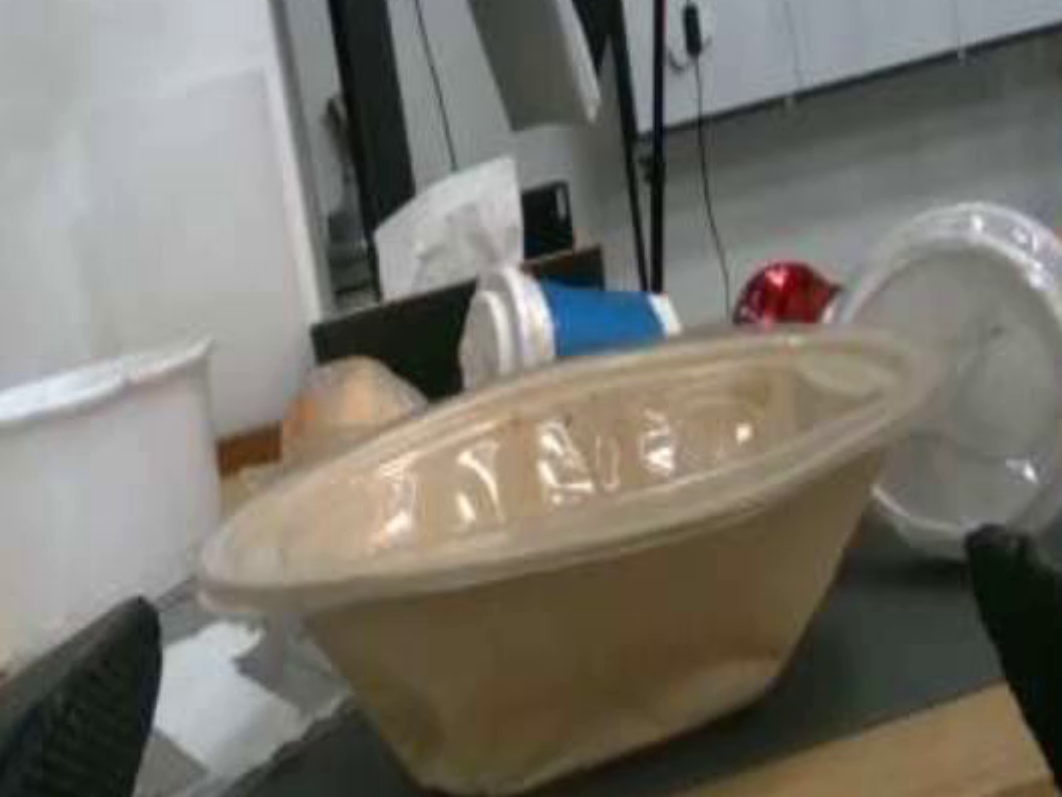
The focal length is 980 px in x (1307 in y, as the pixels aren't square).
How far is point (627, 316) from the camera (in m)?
0.570
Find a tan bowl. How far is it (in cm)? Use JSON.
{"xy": [573, 563], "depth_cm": 20.3}
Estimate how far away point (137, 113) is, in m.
0.737
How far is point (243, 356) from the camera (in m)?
0.784
